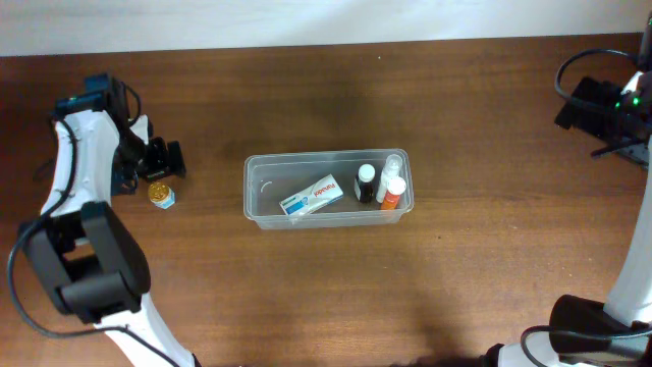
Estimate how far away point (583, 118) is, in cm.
57.3
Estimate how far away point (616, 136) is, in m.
0.54
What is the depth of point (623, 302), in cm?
41.8
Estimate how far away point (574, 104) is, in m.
0.59
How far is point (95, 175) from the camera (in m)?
0.54
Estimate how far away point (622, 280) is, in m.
0.43
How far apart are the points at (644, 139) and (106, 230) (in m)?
0.59
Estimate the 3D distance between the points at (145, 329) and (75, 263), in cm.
11.7
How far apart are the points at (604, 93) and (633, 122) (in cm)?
9.7
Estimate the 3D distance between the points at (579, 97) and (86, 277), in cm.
63.0
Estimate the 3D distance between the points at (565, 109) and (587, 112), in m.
0.03
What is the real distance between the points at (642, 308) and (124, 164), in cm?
70.6
